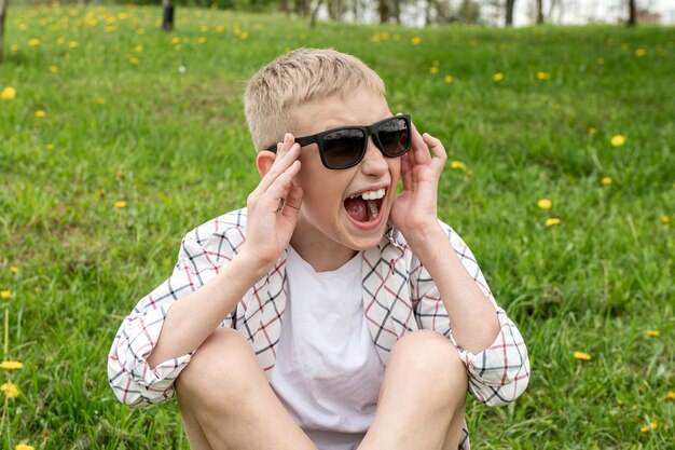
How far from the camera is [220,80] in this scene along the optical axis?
6.02 metres

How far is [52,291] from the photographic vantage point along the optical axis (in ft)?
9.55

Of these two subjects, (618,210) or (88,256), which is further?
(618,210)

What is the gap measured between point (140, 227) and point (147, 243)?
0.12 m

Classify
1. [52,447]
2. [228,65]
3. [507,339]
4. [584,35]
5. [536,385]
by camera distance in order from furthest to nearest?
1. [584,35]
2. [228,65]
3. [536,385]
4. [52,447]
5. [507,339]

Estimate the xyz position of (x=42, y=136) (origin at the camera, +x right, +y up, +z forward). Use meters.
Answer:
(-1.53, 0.46, 4.46)

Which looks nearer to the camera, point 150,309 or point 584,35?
point 150,309

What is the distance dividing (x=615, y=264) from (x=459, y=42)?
5836mm

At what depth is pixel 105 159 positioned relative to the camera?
418cm

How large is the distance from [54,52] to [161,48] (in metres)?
0.86

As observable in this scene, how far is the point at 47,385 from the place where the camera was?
2439 mm

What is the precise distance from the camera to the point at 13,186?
3.79m

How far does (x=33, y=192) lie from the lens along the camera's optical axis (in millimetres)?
3689

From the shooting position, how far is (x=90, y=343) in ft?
8.43

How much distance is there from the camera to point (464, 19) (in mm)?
37656

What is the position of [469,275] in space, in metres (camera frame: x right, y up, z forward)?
(0.28, -0.11, 1.81)

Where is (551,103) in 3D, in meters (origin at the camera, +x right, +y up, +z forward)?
(1.37, 0.78, 5.52)

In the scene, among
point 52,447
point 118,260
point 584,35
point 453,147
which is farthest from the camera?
point 584,35

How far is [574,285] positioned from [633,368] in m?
0.42

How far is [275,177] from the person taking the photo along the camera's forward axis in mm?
1741

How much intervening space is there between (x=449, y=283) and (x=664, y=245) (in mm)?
2078

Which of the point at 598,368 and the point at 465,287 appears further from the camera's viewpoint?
the point at 598,368

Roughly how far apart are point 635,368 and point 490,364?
1.21m
